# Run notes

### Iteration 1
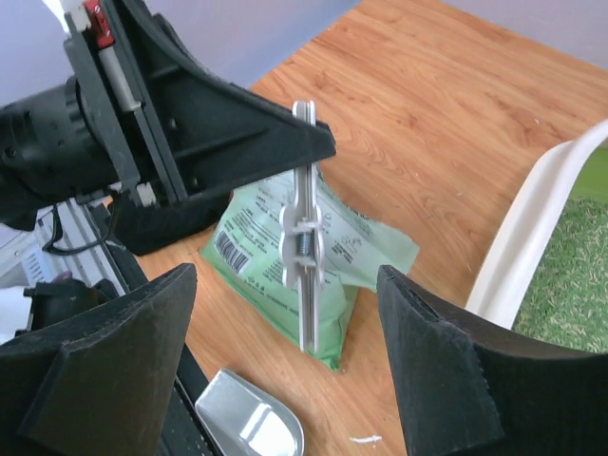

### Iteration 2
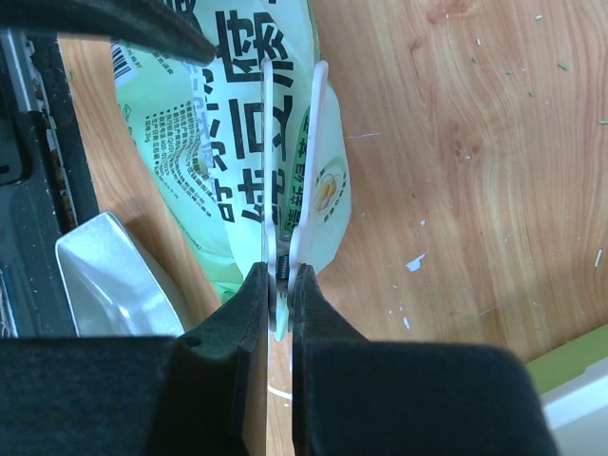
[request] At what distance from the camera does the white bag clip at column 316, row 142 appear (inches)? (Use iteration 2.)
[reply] About 5 inches
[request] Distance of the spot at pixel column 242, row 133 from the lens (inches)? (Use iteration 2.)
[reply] About 6 inches
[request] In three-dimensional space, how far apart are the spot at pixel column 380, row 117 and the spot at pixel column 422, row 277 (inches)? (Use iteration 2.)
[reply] About 4 inches
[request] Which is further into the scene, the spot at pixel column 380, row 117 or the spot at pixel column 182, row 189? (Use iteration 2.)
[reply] The spot at pixel column 380, row 117
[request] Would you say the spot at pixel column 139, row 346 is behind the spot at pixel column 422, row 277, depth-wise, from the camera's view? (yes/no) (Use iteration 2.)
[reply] No
